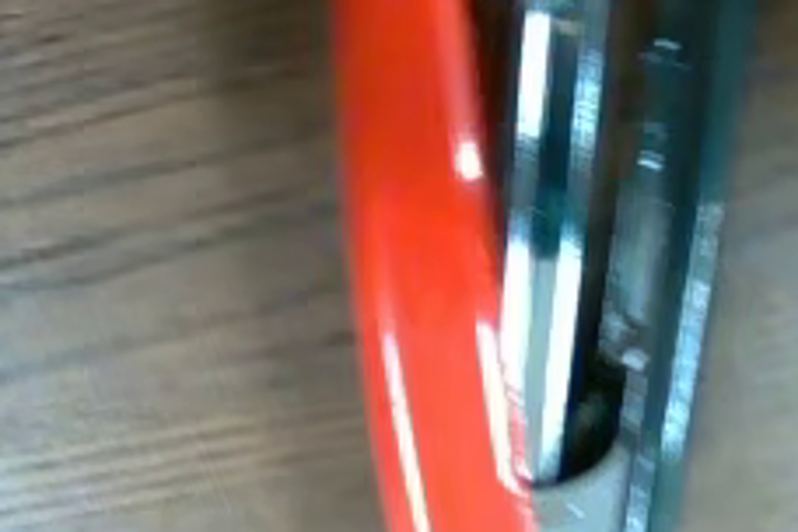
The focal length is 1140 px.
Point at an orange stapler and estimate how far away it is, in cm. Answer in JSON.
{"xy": [537, 197], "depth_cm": 11.6}
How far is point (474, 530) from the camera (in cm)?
12.7
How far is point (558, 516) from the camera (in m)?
0.13
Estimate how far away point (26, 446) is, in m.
0.14
